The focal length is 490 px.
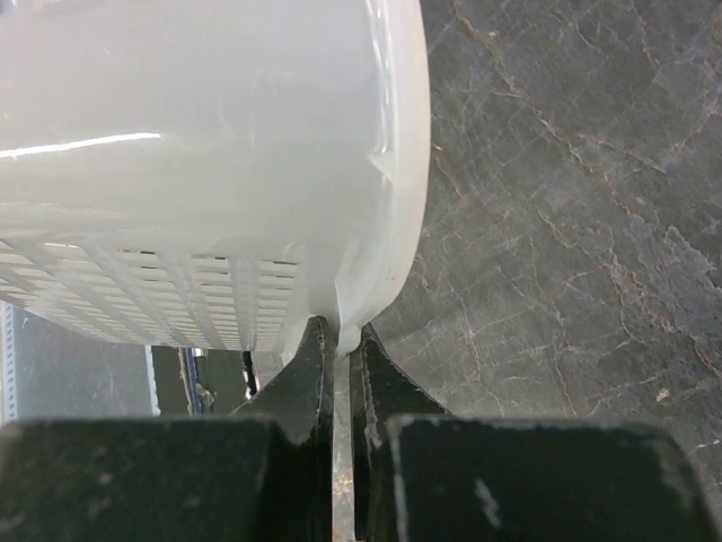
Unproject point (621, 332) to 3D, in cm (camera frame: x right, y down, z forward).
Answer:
(9.9, 2.3, 18.6)

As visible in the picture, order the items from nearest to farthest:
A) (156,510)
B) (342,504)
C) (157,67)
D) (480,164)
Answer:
(156,510) → (157,67) → (342,504) → (480,164)

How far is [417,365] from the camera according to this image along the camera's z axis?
0.793 ft

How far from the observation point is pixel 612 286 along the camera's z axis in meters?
0.19

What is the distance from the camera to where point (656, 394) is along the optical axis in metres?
0.18

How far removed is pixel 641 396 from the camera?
181 mm

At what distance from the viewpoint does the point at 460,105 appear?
0.771 feet

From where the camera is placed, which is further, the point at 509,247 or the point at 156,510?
the point at 509,247

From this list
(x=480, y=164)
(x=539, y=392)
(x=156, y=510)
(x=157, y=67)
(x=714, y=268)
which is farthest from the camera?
(x=480, y=164)

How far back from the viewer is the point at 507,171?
0.22m

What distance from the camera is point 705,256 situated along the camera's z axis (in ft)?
0.56

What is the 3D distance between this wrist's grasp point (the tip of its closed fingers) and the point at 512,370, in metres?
0.10

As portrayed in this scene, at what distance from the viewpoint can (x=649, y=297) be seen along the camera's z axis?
0.593ft

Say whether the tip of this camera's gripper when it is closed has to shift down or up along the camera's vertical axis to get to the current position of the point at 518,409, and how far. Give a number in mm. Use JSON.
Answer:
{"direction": "down", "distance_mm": 42}

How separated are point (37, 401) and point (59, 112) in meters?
0.60

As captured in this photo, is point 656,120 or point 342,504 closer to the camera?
point 342,504

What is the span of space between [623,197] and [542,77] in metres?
0.06

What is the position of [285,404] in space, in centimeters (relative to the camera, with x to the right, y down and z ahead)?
(-1.3, 2.3, 8.2)

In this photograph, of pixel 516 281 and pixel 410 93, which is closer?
pixel 410 93

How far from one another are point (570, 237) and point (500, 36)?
99 millimetres

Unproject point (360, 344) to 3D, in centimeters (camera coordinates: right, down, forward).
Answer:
(0.0, 1.8, 11.8)

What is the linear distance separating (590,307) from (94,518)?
19.6 centimetres

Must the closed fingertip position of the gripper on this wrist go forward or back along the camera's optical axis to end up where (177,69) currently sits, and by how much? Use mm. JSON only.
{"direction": "back", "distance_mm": 68}

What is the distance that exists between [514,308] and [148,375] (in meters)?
0.32

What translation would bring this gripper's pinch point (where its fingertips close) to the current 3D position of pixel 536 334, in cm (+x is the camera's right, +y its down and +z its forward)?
(7.8, 1.0, 5.7)

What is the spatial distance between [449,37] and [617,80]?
85mm

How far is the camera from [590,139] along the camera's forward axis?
197 millimetres
